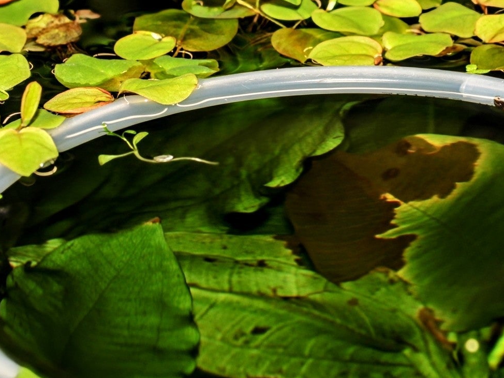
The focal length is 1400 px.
Q: Given the round lily-pad-like leaf located at [189, 29] and pixel [168, 222], return the one closer to the camera.
A: pixel [168, 222]
Q: Give me the depth of pixel [435, 234].
A: approx. 193mm
Q: Determine the distance from the round lily-pad-like leaf located at [189, 29] to pixel [229, 105].
A: approx. 21mm
Q: How far away from the viewer does pixel [229, 105] sit?
A: approx. 218mm
Q: dist pixel [368, 45] to pixel [168, 222]?
A: approx. 49mm
Q: Check: pixel [368, 45] nearer than 400mm to camera? Write 1 for yes and 0 for no.
A: 1
